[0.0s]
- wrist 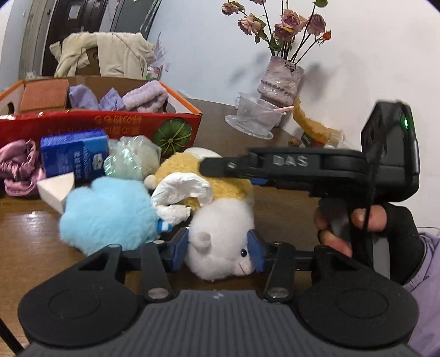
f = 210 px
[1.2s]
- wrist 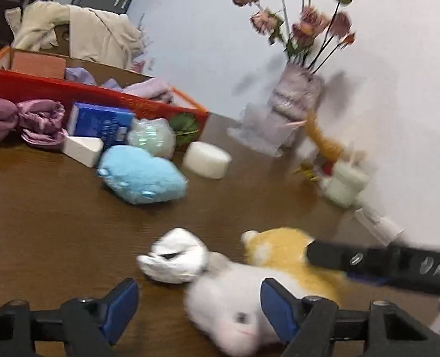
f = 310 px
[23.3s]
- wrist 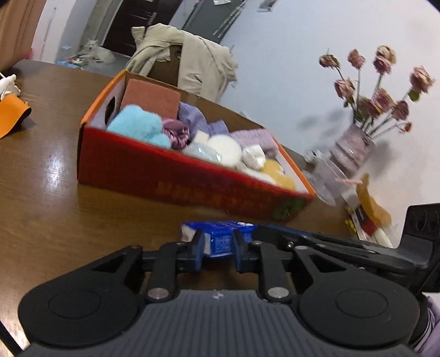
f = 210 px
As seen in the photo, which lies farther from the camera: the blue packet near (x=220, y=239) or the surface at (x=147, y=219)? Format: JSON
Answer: {"answer": "surface at (x=147, y=219)"}
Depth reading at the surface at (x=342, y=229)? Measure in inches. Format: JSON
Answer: {"answer_in": 18.2}
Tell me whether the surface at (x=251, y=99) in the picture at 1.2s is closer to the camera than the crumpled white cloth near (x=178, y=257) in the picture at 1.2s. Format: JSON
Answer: {"answer": false}
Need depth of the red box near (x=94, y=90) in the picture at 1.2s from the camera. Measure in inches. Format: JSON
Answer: {"answer_in": 14.3}
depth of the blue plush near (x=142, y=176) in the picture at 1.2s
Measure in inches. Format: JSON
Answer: {"answer_in": 11.3}
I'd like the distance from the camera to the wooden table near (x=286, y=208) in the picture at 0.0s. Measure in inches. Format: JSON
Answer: {"answer_in": 11.4}
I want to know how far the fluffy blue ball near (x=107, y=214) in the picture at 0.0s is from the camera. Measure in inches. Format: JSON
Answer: {"answer_in": 5.4}
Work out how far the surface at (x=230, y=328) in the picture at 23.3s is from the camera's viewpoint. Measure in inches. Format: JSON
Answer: {"answer_in": 1.7}
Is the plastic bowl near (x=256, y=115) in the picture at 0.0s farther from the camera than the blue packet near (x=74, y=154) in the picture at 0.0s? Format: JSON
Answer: {"answer": true}
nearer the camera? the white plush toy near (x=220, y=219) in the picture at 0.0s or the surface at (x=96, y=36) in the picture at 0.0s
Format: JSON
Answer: {"answer": "white plush toy near (x=220, y=219) in the picture at 0.0s"}
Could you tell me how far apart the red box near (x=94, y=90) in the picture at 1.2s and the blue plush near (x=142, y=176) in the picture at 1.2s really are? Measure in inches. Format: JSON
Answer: {"answer_in": 6.3}
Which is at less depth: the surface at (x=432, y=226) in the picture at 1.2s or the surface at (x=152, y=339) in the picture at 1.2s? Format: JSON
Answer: {"answer": "surface at (x=152, y=339) in the picture at 1.2s"}
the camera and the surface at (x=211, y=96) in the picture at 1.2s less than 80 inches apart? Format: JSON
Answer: {"answer": true}
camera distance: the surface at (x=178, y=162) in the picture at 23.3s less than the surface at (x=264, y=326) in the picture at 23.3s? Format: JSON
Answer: {"answer": false}
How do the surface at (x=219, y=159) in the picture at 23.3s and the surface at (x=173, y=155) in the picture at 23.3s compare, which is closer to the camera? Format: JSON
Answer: {"answer": "surface at (x=173, y=155) in the picture at 23.3s"}
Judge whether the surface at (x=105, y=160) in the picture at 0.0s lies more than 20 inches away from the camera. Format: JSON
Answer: {"answer": false}
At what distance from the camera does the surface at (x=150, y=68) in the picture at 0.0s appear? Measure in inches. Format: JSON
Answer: {"answer_in": 66.1}
